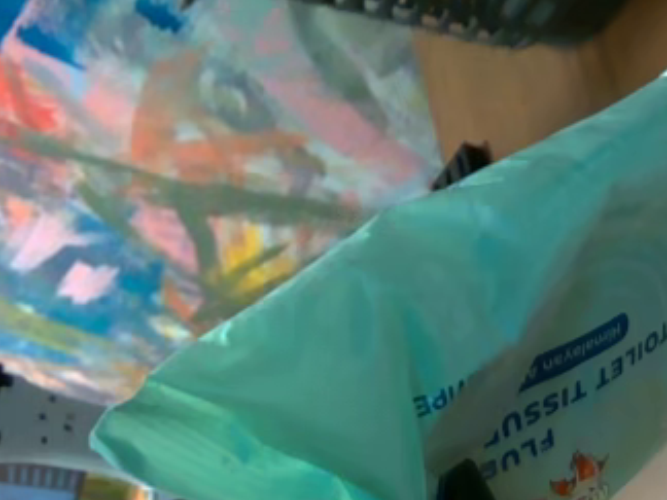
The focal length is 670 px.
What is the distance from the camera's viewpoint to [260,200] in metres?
1.202

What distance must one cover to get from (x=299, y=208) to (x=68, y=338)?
2.167ft

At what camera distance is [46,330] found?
149.1 centimetres

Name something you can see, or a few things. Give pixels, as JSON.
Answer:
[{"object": "pack", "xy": [538, 280]}]

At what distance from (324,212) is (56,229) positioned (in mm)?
474

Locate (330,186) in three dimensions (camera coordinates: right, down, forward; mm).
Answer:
(-3, -111, 1182)

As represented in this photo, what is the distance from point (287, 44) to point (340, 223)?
1.311ft

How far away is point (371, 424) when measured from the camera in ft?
0.260

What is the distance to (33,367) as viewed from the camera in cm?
160.8

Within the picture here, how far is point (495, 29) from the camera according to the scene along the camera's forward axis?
1.522 feet

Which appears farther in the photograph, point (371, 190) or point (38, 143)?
point (371, 190)

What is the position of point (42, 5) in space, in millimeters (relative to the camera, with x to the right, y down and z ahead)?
(-366, -310, 888)

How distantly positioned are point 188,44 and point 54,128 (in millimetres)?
264

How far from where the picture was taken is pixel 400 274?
9.0 centimetres

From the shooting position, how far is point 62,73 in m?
0.971

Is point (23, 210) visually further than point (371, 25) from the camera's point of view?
Yes

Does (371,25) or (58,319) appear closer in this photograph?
(371,25)

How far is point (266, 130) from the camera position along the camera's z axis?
1070mm
